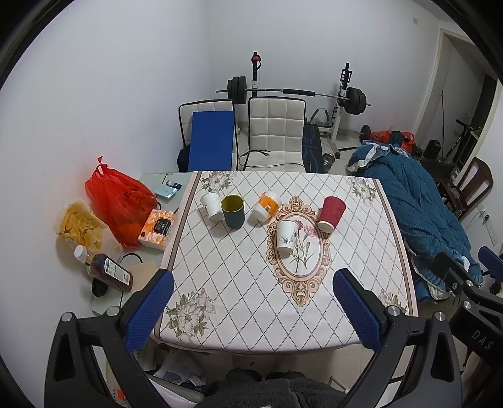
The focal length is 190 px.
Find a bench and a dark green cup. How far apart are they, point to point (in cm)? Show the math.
Bench: pixel (236, 282), depth ≈ 55.1 cm
Dark green cup: pixel (233, 210), depth ≈ 63.9 cm
Difference in the image plane ≈ 21.8 cm
Depth difference = 63.9 − 55.1 = 8.8 cm
Total distance = √(difference in the image plane² + depth difference²) = √(21.8² + 8.8²) = 23.5 cm
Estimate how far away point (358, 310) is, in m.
0.082
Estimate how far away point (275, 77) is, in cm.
185.0
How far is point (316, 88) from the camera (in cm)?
190.7
